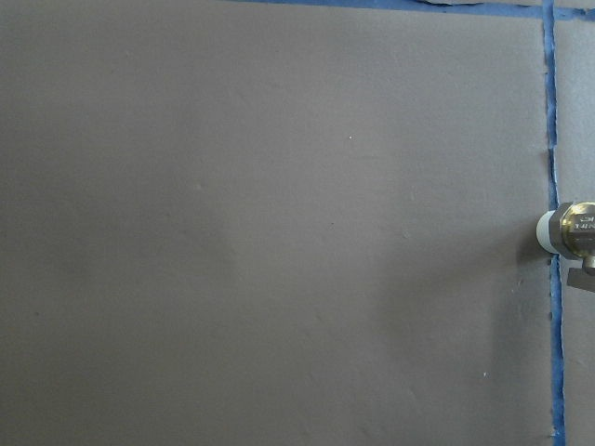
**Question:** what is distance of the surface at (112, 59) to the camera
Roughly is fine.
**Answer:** Depth: 30 cm.

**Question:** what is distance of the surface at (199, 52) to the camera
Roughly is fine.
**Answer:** Depth: 30 cm.

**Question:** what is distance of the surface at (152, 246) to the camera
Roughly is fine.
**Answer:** Depth: 29 cm.

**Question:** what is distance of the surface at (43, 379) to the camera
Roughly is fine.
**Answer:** Depth: 28 cm.

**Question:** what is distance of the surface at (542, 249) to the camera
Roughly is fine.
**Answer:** Depth: 32 cm.

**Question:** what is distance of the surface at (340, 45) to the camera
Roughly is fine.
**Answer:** Depth: 31 cm.

